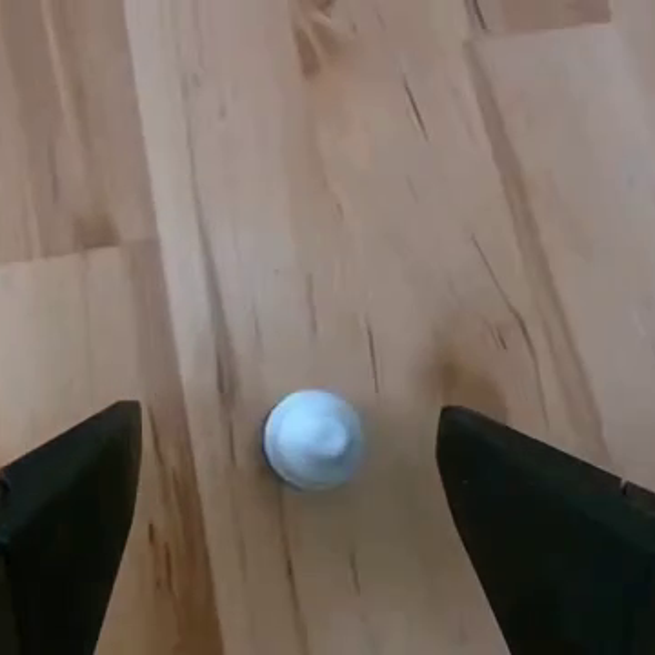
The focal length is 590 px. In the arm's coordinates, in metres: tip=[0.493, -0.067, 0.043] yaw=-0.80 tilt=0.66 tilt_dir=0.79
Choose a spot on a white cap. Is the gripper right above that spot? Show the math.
White cap: at (313, 443)
Going straight down, the gripper lands at: (302, 435)
Error right in the image ≈ 0.001 m
Error up in the image ≈ -0.002 m
Image right, in the arm's axes = (cos(yaw), sin(yaw)) = (cos(-0.80), sin(-0.80)) = (0.697, -0.717)
Image up, in the arm's axes = (-sin(yaw), cos(yaw)) = (0.717, 0.697)
Move = error right * image right + error up * image up = 0.001 * (0.697, -0.717) + (-0.002) * (0.717, 0.697) = (-0.001, -0.002) m
Target = tip + move = (0.493, -0.067) + (-0.001, -0.002) = (0.492, -0.069) m
Length of the move = sqrt((-0.001)^2 + (-0.002)^2) = 0.002 m
Lined up (within 0.02 m)? 0.002 < 0.02, so yes
